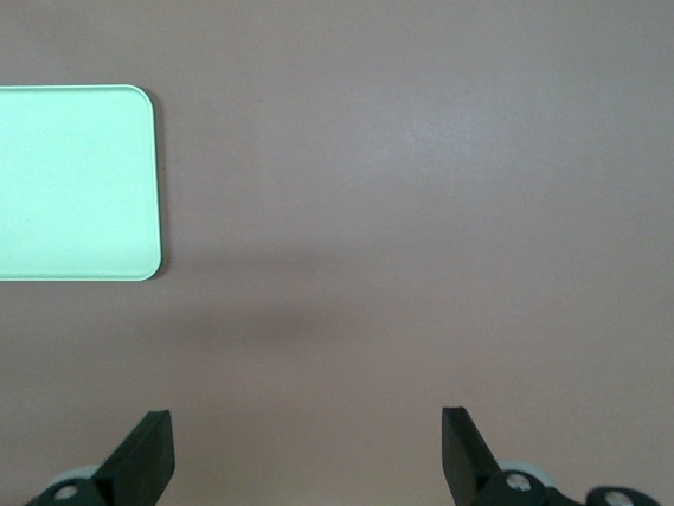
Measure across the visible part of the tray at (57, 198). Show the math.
Actual size ≈ 26.5 cm
Opposite edges: (58, 87), (58, 279)
Size in pixels = 279 - 87 = 192 px
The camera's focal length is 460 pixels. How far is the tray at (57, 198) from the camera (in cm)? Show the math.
Depth = focal length × actual size / size in pixels = 460 × 26.5 / 192 = 63.5 cm
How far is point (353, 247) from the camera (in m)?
0.63
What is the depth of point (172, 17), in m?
0.60
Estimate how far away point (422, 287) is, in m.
0.64
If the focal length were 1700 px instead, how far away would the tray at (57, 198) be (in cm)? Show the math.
Depth = focal length × actual size / size in pixels = 1700 × 26.5 / 192 = 234.6 cm
